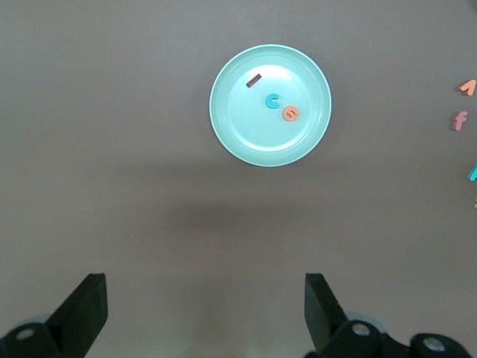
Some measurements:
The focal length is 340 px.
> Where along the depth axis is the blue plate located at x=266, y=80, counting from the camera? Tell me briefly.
It's roughly 553 millimeters from the lens.
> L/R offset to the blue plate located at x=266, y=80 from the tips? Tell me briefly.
Probably 73 millimeters to the right.
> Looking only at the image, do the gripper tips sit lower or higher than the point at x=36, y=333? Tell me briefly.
The gripper tips are higher in the image.
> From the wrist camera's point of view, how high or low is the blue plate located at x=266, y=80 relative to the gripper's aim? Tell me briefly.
Around 147 millimeters up, I think.
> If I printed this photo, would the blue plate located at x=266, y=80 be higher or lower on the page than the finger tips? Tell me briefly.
In the photo, the blue plate located at x=266, y=80 appears higher than the finger tips.
